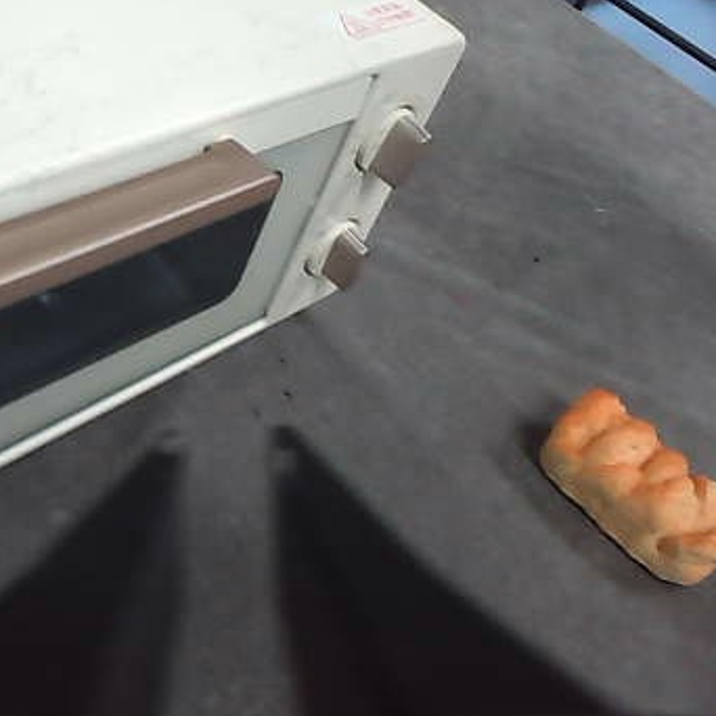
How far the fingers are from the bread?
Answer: The fingertips are 17.2 in from the bread.
